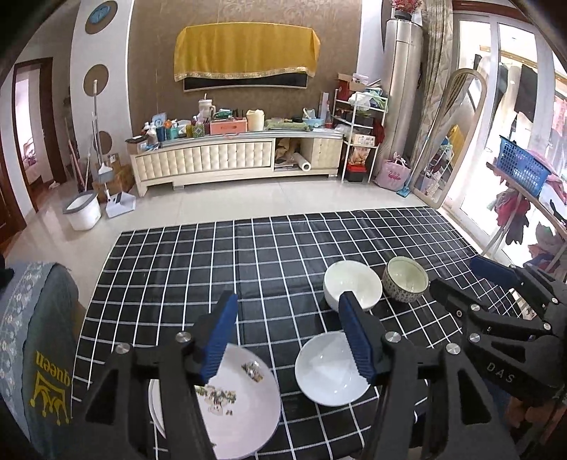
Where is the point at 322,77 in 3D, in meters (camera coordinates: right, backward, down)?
(0.304, -1.469, -1.360)

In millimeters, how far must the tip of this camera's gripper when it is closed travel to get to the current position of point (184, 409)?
93

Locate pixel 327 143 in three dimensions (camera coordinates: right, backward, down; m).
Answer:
(0.326, -1.594, -0.741)

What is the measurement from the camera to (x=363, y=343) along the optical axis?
0.080 metres

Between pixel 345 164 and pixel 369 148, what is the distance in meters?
0.255

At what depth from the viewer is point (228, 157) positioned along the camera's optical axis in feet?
4.781

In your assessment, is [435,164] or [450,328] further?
[435,164]

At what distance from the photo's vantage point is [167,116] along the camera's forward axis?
54.30 inches

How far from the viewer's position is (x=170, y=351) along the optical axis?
0.067 m

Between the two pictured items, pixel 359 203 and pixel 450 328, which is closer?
pixel 450 328

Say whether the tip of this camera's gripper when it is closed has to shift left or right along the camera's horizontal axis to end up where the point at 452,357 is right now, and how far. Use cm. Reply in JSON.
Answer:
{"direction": "right", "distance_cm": 6.6}

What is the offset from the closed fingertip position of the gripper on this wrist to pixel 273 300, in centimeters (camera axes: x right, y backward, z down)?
(-2.4, -25.2, 8.0)

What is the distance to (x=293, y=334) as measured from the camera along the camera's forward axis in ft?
1.089

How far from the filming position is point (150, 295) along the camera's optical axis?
0.356 metres

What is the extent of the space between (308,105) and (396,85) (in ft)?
2.647

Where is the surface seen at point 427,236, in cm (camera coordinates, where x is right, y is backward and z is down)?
(43.5, -56.9, 0.0)

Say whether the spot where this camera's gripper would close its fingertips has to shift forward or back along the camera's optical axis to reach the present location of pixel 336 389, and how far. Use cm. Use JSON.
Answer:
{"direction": "forward", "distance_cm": 11.7}

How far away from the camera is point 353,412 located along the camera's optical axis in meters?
0.226

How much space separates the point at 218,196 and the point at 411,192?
67.27 inches

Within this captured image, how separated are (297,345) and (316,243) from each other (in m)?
0.255

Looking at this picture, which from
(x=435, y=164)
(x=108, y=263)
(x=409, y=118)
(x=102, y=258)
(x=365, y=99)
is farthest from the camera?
(x=435, y=164)

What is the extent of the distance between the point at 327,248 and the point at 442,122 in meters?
1.992

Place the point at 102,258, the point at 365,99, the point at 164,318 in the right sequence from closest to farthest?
the point at 164,318, the point at 102,258, the point at 365,99

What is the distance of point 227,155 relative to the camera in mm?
1444

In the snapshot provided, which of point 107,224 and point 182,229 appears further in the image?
point 107,224

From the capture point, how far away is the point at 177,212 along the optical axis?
1276 mm

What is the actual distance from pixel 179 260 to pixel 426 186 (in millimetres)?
2217
